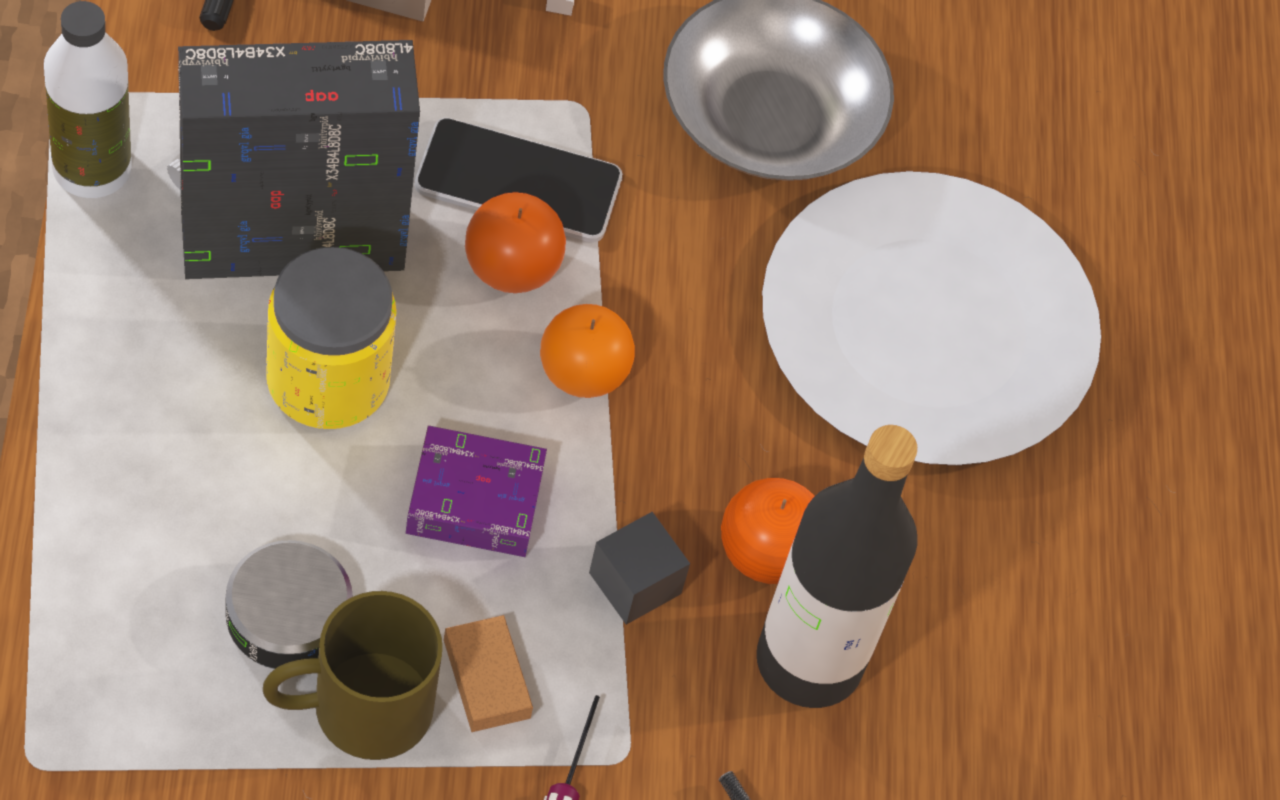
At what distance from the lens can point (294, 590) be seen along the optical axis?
2.05m

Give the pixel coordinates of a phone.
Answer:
(518,167)

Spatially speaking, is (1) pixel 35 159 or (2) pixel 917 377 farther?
(1) pixel 35 159

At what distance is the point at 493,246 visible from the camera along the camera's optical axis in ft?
7.16

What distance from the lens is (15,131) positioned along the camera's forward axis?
324.0 cm

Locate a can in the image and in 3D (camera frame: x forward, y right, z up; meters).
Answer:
(283,601), at (2.049, -0.239, -0.135)

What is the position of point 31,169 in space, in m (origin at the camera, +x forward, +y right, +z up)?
(3.219, -0.641, 0.243)

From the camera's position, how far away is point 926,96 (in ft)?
7.78

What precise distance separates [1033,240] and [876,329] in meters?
0.15

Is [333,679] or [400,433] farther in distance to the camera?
[400,433]

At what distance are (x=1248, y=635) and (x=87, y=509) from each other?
819 mm

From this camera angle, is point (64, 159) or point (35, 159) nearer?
point (64, 159)

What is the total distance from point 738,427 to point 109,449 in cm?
44.7

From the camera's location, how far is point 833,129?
2.34 m

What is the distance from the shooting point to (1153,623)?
7.091 feet

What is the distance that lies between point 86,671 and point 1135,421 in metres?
0.78

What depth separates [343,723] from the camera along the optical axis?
6.565 ft

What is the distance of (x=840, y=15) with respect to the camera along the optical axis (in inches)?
92.51

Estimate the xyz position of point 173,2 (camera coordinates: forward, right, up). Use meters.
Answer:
(2.330, -0.356, 0.303)
